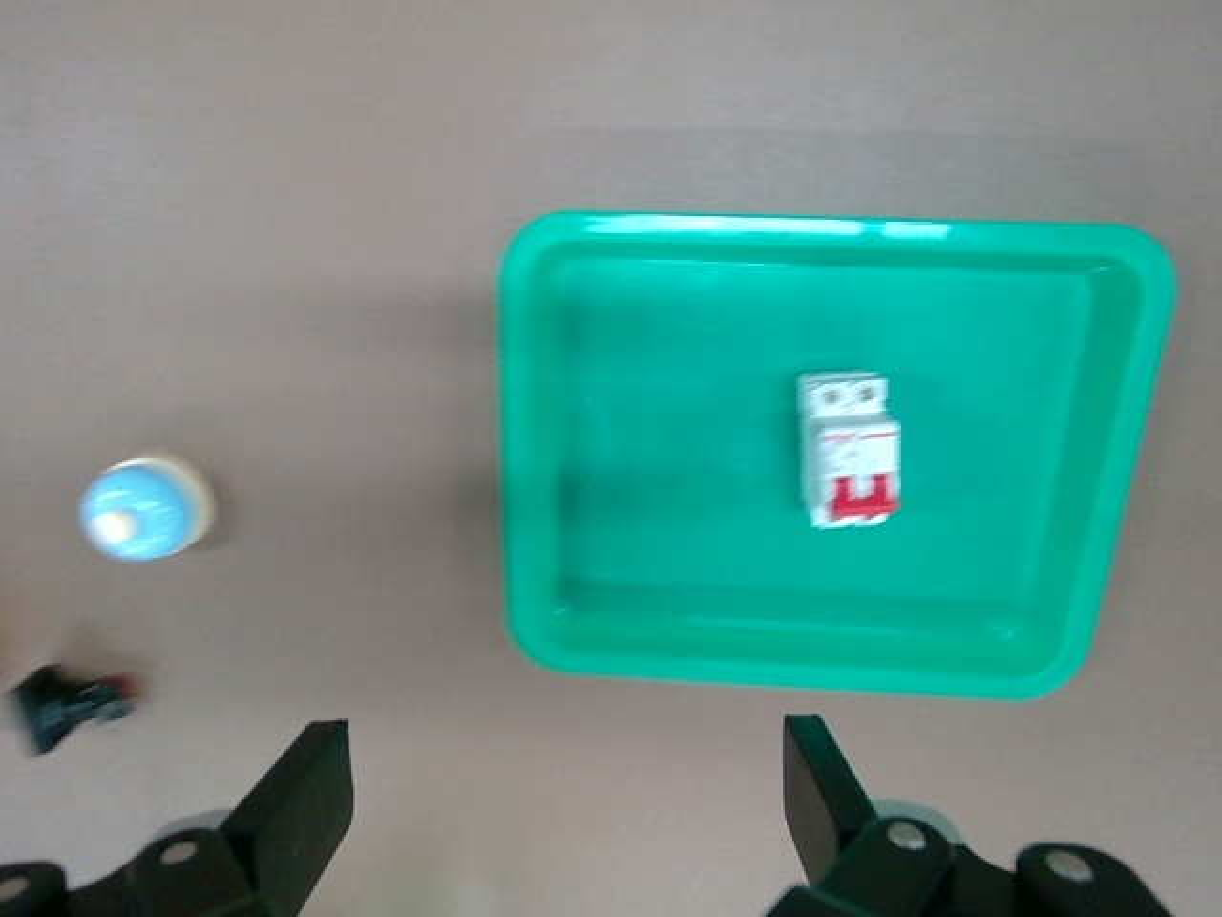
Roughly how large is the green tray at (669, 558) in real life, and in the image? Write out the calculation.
Physical size ≈ 32.7 cm
Edge pixels: (504, 444), (1132, 463)
Size in pixels = sqrt((1132 - 504)^2 + (463 - 444)^2) = 628 px
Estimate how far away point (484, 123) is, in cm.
38.1
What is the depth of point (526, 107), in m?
0.377
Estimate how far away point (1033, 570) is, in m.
0.426
